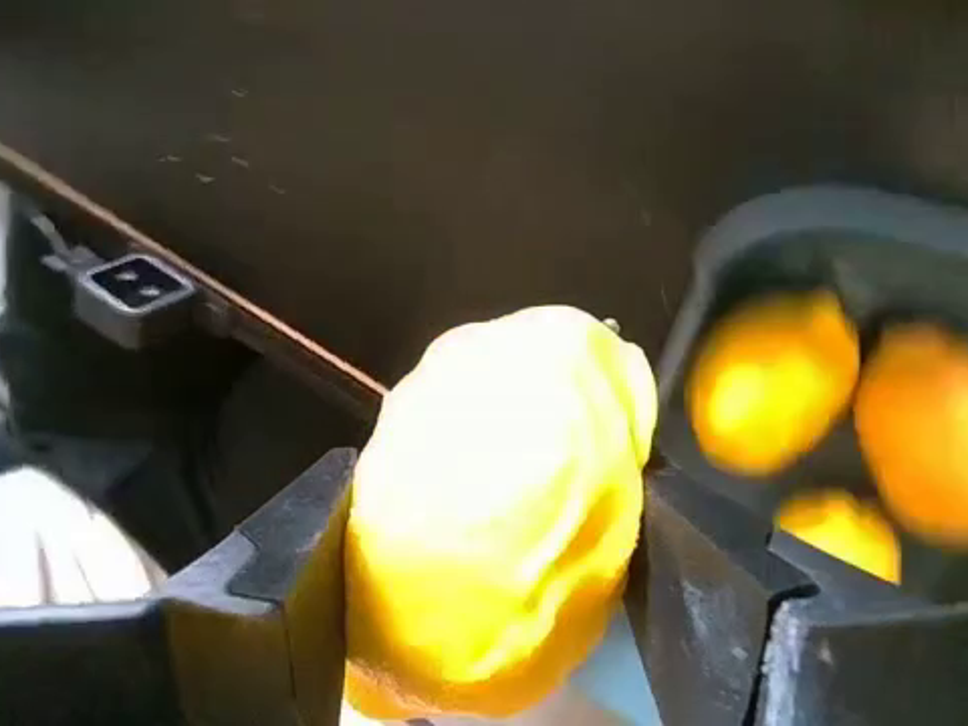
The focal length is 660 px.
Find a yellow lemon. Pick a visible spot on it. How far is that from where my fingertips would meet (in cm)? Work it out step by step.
Where the fingertips would meet: pixel (500, 477), depth ≈ 10.9 cm
Yellow lemon: pixel (499, 503), depth ≈ 8.3 cm
Ahead = object depth - fingertip depth = 8.3 - 10.9 = -2.6 cm
Right of the fingertips ≈ -0.3 cm
Down from the fingertips ≈ -0.1 cm
Straight-line distance = √(ahead² + right² + down²) = √((-2.6)² + (-0.3)² + (-0.1)²) = 2.6 cm
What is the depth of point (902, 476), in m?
0.212
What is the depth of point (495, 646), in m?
0.081
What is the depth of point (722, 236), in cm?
24.3
